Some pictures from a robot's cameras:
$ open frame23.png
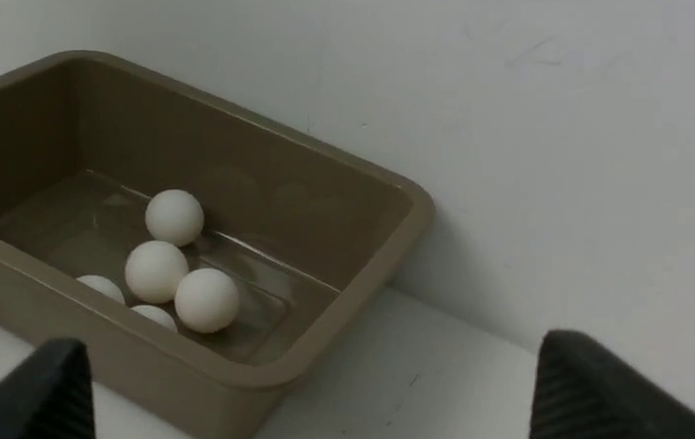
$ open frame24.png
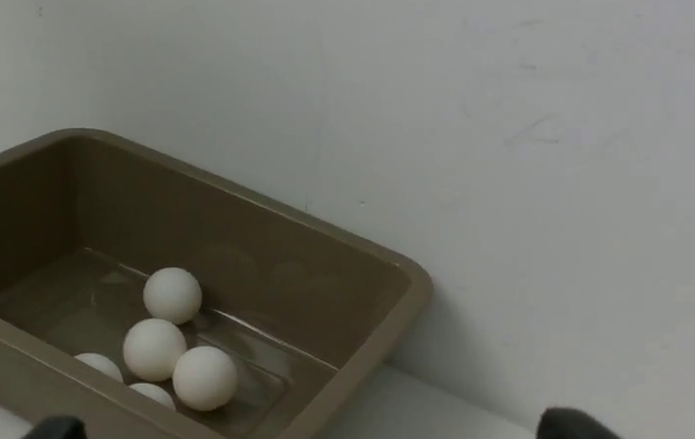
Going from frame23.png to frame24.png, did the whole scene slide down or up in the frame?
down
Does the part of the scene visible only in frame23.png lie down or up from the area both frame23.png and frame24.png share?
down
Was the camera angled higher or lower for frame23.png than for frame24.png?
lower
